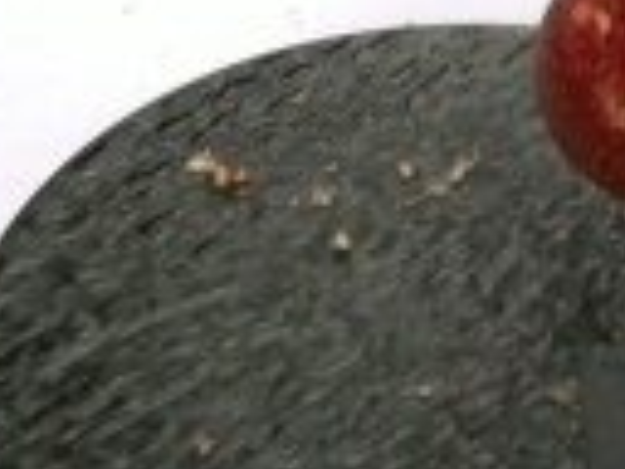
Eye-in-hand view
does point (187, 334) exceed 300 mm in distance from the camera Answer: no
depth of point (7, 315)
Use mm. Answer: 202 mm
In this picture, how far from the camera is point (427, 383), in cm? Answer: 20.1 cm
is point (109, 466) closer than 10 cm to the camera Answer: no
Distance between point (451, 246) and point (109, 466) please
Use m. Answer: 0.088 m
